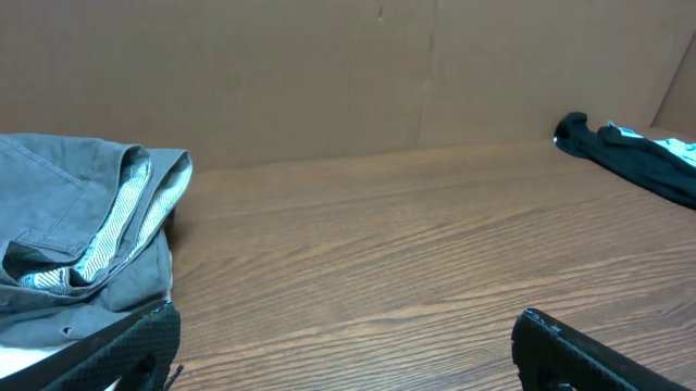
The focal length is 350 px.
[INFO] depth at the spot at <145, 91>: 49.8 centimeters
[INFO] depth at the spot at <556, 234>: 45.0 centimeters
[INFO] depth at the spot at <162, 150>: 37.8 centimeters
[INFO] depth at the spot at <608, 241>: 43.6 centimeters
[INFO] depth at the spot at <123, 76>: 47.9 centimeters
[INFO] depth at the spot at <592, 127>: 82.4 centimeters
